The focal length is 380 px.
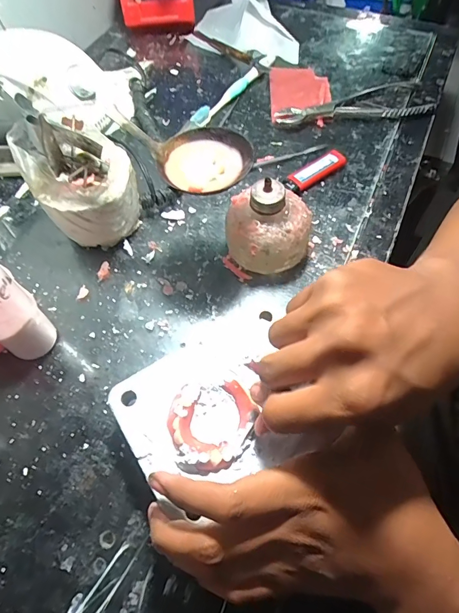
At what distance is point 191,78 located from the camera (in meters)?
0.51

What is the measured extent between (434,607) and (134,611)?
175 millimetres

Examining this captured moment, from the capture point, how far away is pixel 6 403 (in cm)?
30.6

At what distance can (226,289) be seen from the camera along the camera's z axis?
0.35m

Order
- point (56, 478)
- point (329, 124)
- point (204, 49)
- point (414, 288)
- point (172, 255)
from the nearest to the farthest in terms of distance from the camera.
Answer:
point (414, 288)
point (56, 478)
point (172, 255)
point (329, 124)
point (204, 49)

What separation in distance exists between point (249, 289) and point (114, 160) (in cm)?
16.4

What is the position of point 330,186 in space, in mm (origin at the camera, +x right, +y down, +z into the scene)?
(109, -128, 411)

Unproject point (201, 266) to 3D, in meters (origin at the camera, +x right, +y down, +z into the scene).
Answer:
(-0.027, -0.038, 0.365)

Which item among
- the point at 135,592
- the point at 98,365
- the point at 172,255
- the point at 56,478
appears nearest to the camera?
the point at 135,592

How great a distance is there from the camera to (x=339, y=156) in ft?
1.37

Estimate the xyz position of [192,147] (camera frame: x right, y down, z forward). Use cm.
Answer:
(-2.9, -12.3, 29.9)

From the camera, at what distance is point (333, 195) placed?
1.335ft

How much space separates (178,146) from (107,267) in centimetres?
13.3

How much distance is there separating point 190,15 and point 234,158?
39.7 cm

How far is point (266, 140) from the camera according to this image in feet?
1.47

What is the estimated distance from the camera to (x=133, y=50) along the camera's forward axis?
542mm

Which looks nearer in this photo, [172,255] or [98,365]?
[98,365]

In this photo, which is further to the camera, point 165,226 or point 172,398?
point 165,226

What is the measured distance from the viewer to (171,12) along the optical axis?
539 millimetres

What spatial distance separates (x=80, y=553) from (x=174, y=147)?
0.967 feet

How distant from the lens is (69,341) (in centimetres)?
33.1

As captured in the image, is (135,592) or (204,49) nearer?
(135,592)

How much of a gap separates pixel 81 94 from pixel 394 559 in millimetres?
490
